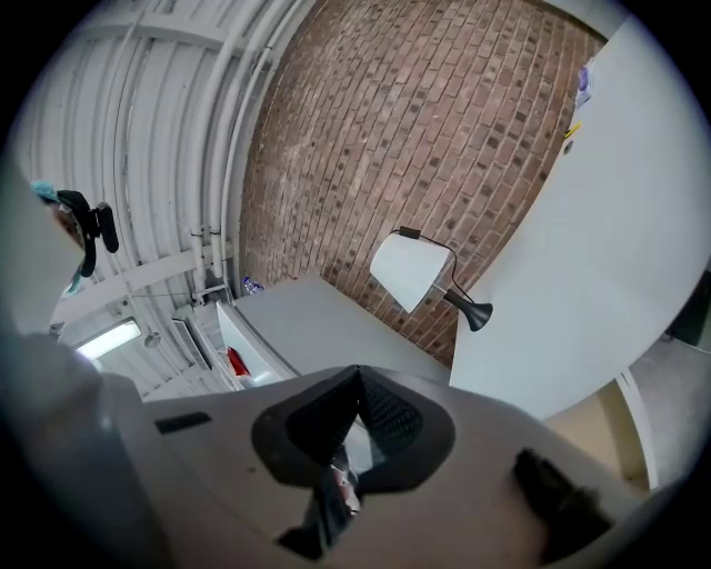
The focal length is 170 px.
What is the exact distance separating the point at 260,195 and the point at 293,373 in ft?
4.326

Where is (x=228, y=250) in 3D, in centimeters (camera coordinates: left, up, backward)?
(150.1, 37.7, -162.4)

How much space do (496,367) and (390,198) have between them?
738mm

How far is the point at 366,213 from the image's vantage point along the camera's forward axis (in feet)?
2.635

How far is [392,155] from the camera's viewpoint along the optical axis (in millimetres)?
641

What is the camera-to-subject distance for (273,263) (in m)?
1.309

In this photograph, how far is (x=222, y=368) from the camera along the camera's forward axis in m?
0.819

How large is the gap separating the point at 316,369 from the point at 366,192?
801 mm

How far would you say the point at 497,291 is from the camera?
44.0cm

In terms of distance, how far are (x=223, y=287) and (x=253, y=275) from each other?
0.466 m

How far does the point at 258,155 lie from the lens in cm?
101.4

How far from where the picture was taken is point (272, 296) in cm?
72.6

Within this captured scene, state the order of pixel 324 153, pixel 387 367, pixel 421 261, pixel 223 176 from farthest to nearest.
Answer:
pixel 223 176, pixel 324 153, pixel 387 367, pixel 421 261

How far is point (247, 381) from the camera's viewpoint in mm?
762

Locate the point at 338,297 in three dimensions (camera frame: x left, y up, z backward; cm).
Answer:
(11.4, -7.7, -91.8)

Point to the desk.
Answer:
(600, 256)

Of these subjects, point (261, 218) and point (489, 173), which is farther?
point (261, 218)

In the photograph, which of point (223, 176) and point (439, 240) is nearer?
point (439, 240)
